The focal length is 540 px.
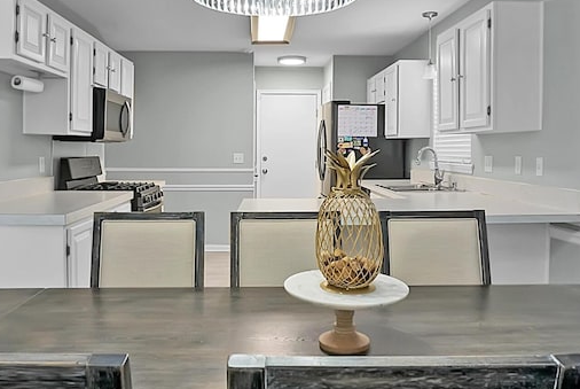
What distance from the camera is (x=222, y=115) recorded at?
626 cm

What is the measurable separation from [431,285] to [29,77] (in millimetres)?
2991

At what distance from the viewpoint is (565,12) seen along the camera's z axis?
2946 millimetres

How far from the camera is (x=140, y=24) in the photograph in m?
4.91

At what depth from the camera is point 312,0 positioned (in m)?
2.02

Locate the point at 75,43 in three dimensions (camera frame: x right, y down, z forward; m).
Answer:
(-1.50, -1.06, 3.70)

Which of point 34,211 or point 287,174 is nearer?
point 34,211

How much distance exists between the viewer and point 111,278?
1.93 meters

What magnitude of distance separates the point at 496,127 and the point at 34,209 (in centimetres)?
265

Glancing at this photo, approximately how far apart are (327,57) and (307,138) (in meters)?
1.27

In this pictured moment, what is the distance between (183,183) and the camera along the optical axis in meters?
6.28

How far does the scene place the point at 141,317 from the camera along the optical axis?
146 cm

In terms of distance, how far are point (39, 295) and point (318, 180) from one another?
571 cm

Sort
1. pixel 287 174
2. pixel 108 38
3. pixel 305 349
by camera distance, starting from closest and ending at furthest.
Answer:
1. pixel 305 349
2. pixel 108 38
3. pixel 287 174

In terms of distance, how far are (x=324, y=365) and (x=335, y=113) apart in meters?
5.16

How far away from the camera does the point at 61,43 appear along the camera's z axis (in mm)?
3457

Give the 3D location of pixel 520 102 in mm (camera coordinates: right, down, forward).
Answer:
(1339, -534, 3200)

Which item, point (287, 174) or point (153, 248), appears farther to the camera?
point (287, 174)

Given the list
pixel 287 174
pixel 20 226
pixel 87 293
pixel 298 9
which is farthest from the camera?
pixel 287 174

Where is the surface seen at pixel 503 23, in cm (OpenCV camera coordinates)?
(123, -99, 316)

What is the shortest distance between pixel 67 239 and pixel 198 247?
3.72 ft

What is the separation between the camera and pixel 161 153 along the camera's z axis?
246 inches

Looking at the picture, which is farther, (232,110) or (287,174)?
(287,174)
